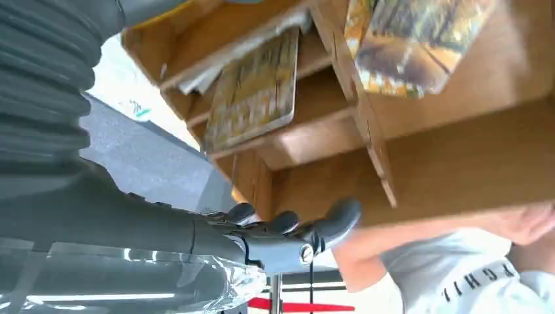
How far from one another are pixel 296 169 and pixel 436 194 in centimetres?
10.5

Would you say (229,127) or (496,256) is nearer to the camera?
(229,127)

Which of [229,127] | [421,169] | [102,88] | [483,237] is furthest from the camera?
[483,237]

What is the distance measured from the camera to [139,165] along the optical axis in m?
2.023

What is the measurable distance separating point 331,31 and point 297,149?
0.348ft

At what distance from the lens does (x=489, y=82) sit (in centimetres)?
16.2

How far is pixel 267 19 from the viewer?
12.9 cm

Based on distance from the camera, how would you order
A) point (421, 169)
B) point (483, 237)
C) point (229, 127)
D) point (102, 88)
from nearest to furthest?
point (229, 127) < point (421, 169) < point (102, 88) < point (483, 237)

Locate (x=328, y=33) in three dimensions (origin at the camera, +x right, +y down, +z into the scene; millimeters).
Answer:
(22, -56, 126)

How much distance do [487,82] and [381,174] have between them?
8.1 cm

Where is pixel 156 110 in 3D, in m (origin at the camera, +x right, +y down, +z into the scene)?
(-0.113, -0.045, 0.262)

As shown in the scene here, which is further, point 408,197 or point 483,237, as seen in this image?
point 483,237

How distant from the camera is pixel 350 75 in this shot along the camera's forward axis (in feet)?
0.482

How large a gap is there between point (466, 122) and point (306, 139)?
4.15 inches

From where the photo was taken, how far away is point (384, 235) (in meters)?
0.530

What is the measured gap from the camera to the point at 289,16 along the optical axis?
124 mm

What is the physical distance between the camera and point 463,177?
165mm

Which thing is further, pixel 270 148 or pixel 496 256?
pixel 496 256

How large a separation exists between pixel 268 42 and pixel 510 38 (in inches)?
4.95

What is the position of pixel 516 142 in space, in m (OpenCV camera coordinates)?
(0.134, -0.009, 0.158)

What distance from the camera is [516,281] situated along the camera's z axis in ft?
2.231

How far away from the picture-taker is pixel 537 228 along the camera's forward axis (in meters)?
0.351
